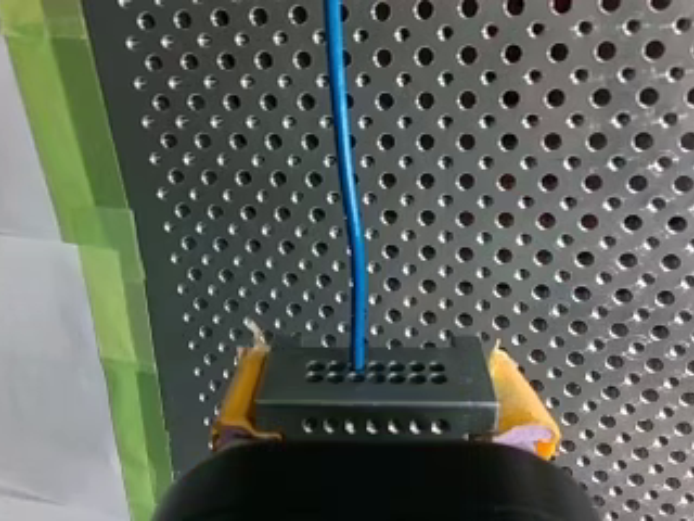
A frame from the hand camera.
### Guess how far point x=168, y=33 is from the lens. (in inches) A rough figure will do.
I'd say 13 in.

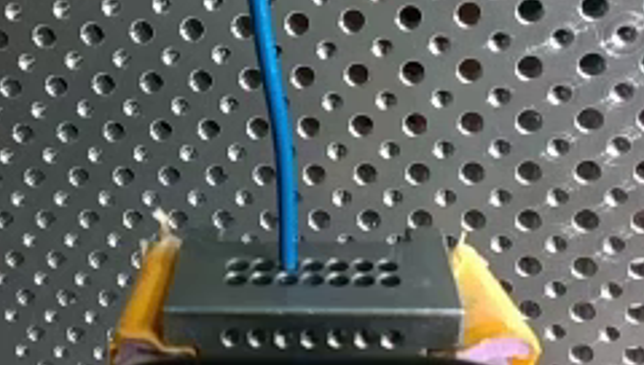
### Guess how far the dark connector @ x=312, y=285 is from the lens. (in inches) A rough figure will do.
I'd say 4 in.

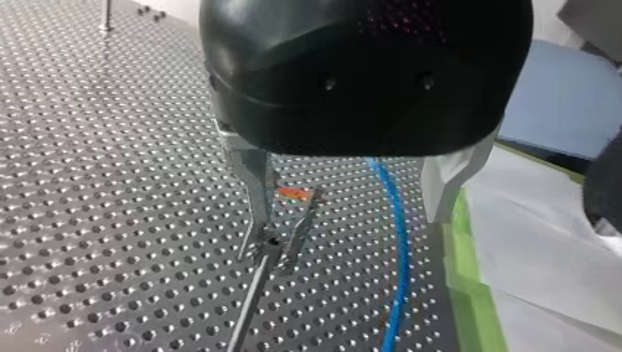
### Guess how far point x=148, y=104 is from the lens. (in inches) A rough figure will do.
I'd say 22 in.

